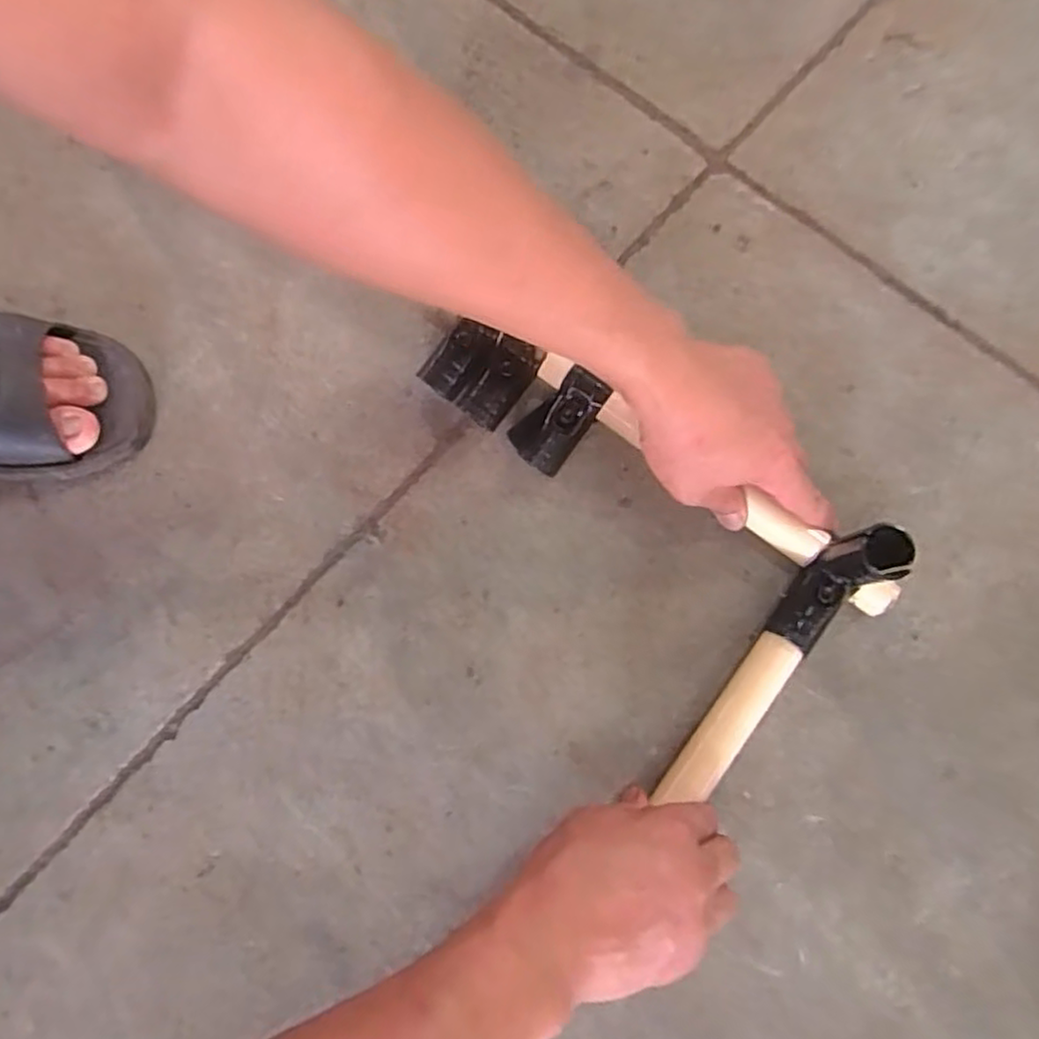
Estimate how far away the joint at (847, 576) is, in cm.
44.2
